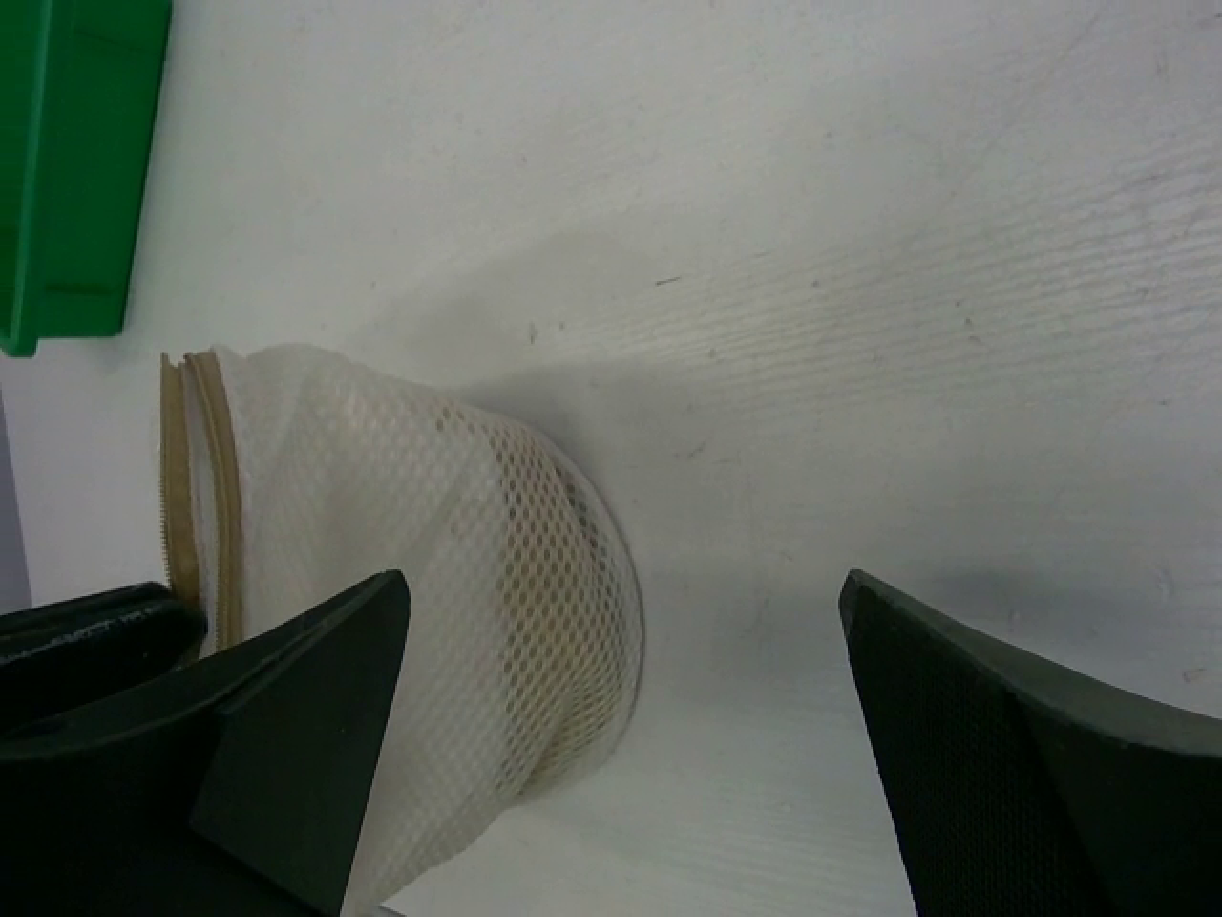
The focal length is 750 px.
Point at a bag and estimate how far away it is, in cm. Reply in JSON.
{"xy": [319, 472], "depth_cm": 19.2}
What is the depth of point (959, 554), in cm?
20.5
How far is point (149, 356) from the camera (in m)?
0.482
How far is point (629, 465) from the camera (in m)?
0.268
